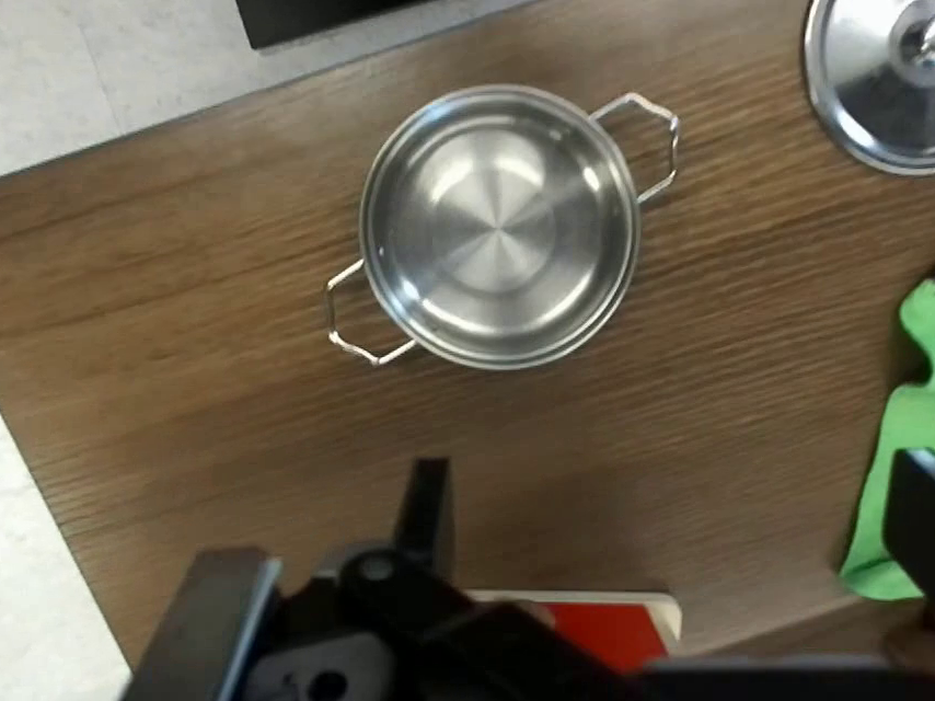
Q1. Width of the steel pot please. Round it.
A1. It measures about 10 centimetres.

